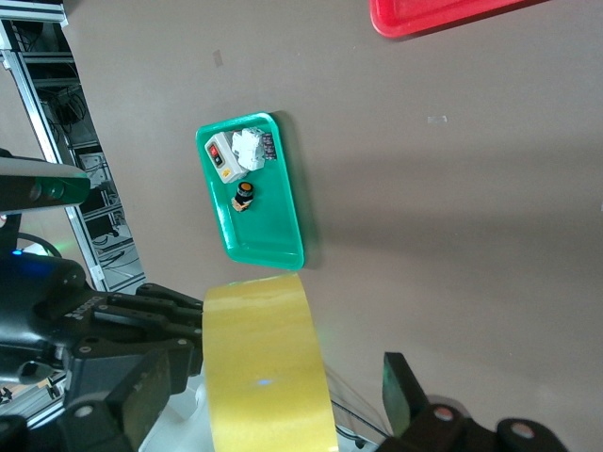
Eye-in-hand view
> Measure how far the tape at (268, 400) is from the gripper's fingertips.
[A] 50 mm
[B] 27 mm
[B] 27 mm
